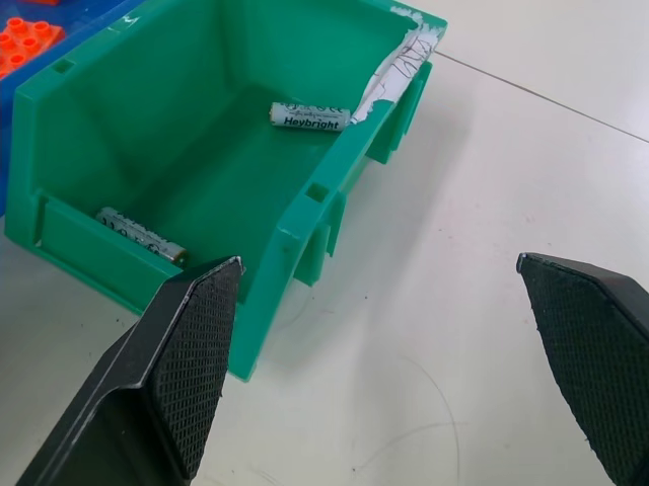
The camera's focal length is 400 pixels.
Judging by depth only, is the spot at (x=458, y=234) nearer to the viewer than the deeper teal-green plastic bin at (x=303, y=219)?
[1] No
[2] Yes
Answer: [1] No
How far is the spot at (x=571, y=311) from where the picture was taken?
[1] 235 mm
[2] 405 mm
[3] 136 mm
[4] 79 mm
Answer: [4] 79 mm
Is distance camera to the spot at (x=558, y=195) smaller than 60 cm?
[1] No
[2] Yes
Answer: [2] Yes
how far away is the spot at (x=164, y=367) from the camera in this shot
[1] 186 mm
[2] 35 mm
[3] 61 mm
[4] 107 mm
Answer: [3] 61 mm
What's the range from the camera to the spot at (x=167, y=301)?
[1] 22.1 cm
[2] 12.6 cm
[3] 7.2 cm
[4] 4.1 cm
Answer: [3] 7.2 cm
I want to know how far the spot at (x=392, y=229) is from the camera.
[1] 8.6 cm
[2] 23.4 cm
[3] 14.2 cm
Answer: [2] 23.4 cm
